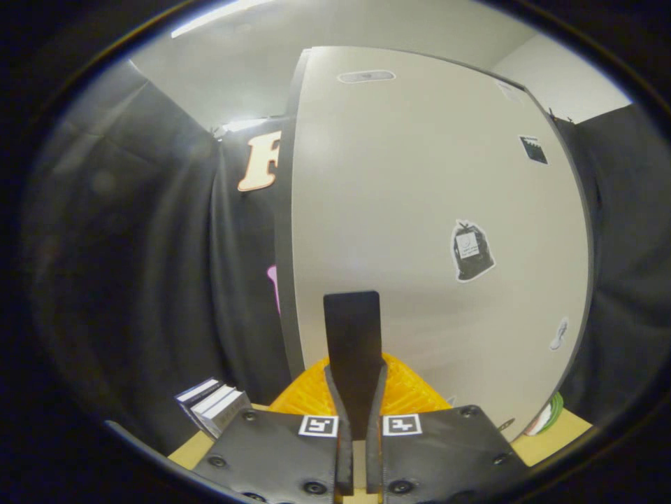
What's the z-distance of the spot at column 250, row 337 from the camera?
Its depth is about 0.780 meters.

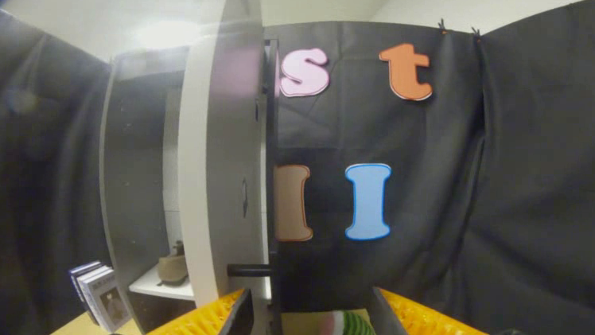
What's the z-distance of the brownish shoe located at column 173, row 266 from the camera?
Its depth is about 0.512 meters.

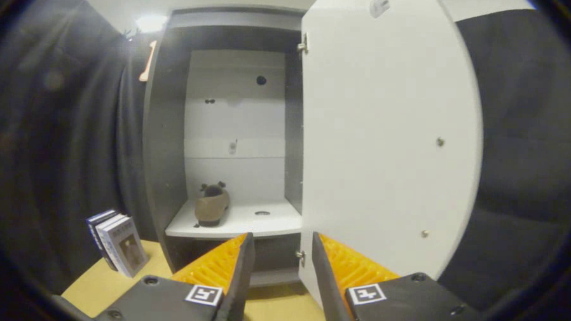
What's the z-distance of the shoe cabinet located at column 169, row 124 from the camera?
Its depth is about 0.487 meters.

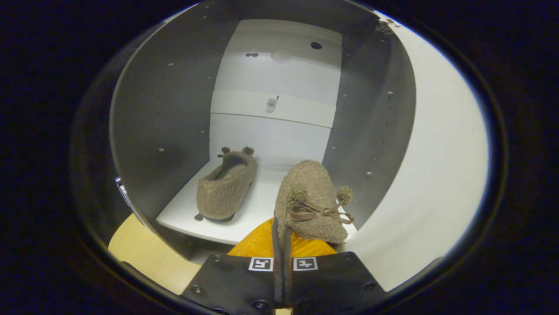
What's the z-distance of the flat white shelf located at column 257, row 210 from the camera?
Its depth is about 0.235 meters.

